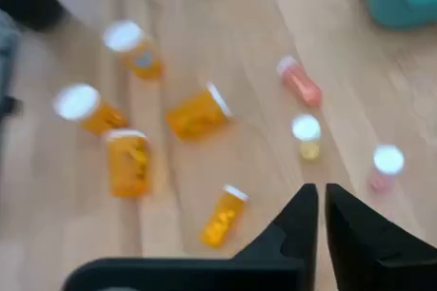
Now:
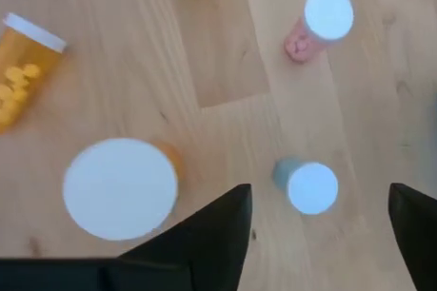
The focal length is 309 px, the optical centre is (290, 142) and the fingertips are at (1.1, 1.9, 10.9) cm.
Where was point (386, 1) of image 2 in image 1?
[433, 142]
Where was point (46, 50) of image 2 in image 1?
[239, 201]
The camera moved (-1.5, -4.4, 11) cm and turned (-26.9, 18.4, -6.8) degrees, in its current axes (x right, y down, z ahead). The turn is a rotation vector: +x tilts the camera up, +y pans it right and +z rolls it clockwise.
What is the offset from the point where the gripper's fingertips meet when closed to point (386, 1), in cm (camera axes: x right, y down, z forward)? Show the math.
In image 1: (433, 142)
Lens distortion: small
Without the rotation = (433, 142) rotated by (26.9, -18.4, 6.8) degrees = (340, 4)
Shift in x = 340 - 386 = -46 px
Pixels from centre = 340 - 290 = 50 px
Depth = (focal length * move right - pixels from centre * move ahead) / shift = (309 * (-1.5) - 50 * 11) / (-46) = (-463.5 - 550) / (-46) = -1013.5 / (-46) = 22.0 cm
Right of the camera = (x - centre x) * depth / focal length = (386 - 290) * 22.0 / 309 = 6.8 cm
Down from the camera = (y - centre y) * depth / focal length = (1 - 142) * 22.0 / 309 = -10.0 cm
Offset = (right, down, depth) - fingertips = (6.8, -10.0, 22.0) - (1.1, 1.9, 10.9) = (5.7, -11.9, 11.1) cm
Would the fingertips close on that exact spot? no
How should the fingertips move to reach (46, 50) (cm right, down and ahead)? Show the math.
In image 1: (239, 201)
Lens distortion: small
Without the rotation = (239, 201) rotated by (26.9, -18.4, 6.8) degrees = (124, 36)
Shift in x = 124 - 46 = 78 px
Pixels from centre = 124 - 290 = -166 px
Depth = (focal length * move right - pixels from centre * move ahead) / shift = (309 * (-1.5) - (-166) * 11) / 78 = (-463.5 - (-1826)) / 78 = 1362.5 / 78 = 17.5 cm
Right of the camera ≈ -14.0 cm
Down from the camera ≈ -5.3 cm
Offset = (right, down, depth) - fingertips = (-14.0, -5.3, 17.5) - (1.1, 1.9, 10.9) = (-15.1, -7.2, 6.6) cm
Would the fingertips close on that exact spot? no
